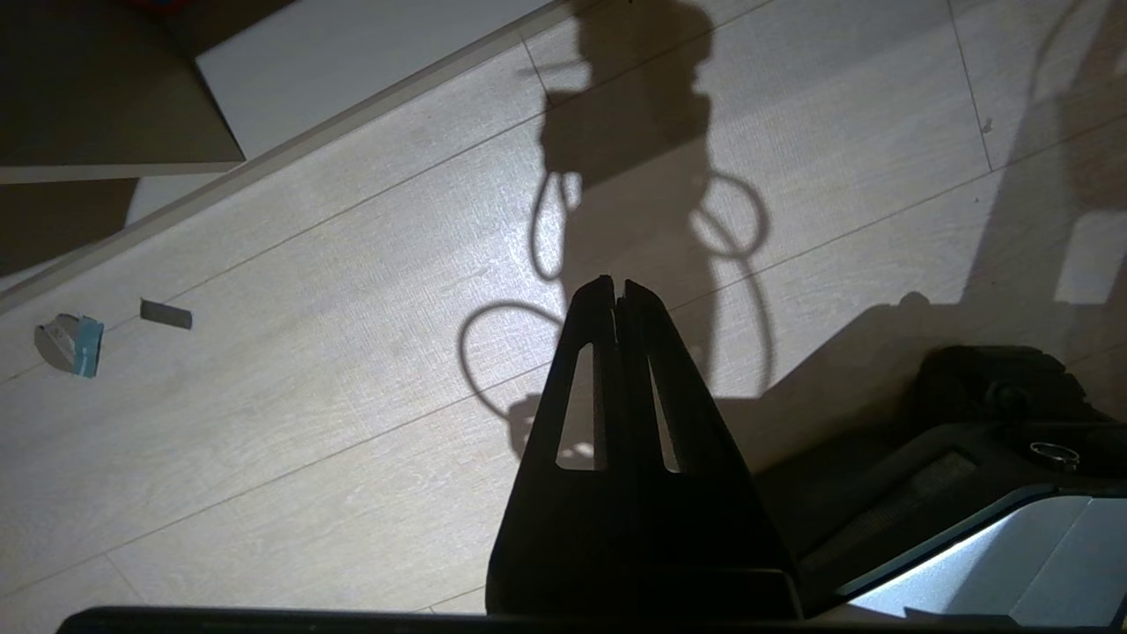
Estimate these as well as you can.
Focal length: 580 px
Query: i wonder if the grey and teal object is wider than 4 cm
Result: yes
